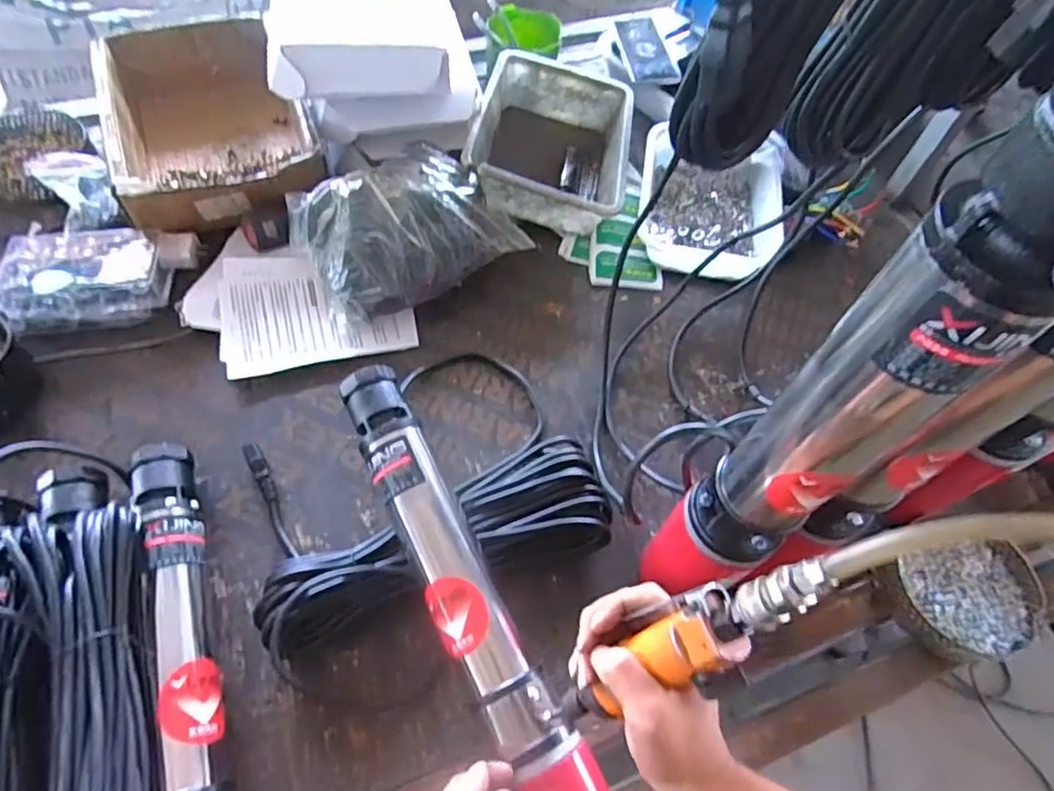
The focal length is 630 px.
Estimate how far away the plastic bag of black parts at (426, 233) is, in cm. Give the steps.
Edge pixels: (330, 304), (508, 216)
Actual span: about 24.7 cm
Span in the image = sqrt((508 - 330)^2 + (304 - 216)^2) = 199 px
Depth = focal length * actual span / span in the image = 630 * 24.7 / 199 = 78.2 cm
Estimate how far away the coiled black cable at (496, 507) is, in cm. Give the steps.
Edge pixels: (251, 613), (592, 467)
Actual span: about 37.6 cm
Span in the image = sqrt((592 - 251)^2 + (613 - 467)^2) = 371 px
Depth = focal length * actual span / span in the image = 630 * 37.6 / 371 = 63.8 cm
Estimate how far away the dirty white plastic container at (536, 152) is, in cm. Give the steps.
Edge pixels: (463, 147), (623, 199)
Actual span: about 23.7 cm
Span in the image = sqrt((623 - 463)^2 + (199 - 147)^2) = 168 px
Depth = focal length * actual span / span in the image = 630 * 23.7 / 168 = 88.9 cm
